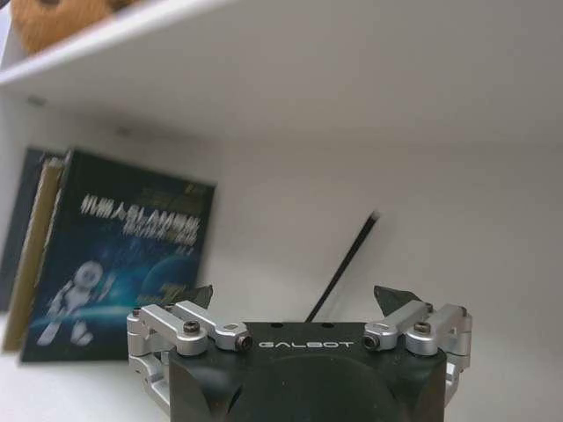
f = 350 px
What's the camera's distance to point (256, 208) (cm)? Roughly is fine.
Approximately 45 centimetres
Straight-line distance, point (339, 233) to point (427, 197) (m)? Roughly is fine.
Approximately 0.10 metres
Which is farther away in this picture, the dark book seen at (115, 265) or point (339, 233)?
The dark book seen at (115, 265)
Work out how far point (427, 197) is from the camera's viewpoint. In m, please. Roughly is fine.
Approximately 0.32 metres
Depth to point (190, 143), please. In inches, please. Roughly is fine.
Approximately 22 inches
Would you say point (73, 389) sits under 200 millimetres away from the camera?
No
